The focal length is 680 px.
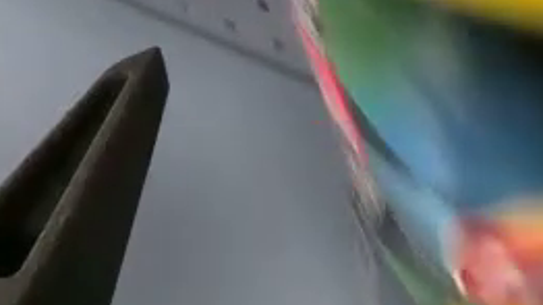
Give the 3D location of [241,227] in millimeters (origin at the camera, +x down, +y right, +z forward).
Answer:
(29, -11, 277)

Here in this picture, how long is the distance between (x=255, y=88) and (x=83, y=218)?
22.0 centimetres

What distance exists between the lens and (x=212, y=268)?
0.892 ft

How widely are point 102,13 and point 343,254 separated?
0.605 feet

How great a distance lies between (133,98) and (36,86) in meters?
0.25

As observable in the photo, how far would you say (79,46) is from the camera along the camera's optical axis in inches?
13.77

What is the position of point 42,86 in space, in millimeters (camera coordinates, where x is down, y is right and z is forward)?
(-33, -107, 342)

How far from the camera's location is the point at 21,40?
36.1cm

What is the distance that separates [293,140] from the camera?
291 mm

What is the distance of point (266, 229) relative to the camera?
0.898ft

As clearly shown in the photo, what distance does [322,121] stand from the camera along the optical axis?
291 mm

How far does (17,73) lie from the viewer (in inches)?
13.79

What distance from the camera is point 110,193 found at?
0.333 ft

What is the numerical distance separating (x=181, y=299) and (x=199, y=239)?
24mm

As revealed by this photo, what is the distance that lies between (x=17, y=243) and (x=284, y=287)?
0.586ft

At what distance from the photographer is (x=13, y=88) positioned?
0.35 meters

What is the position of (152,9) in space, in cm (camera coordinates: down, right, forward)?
(-7.2, -5.8, 34.6)
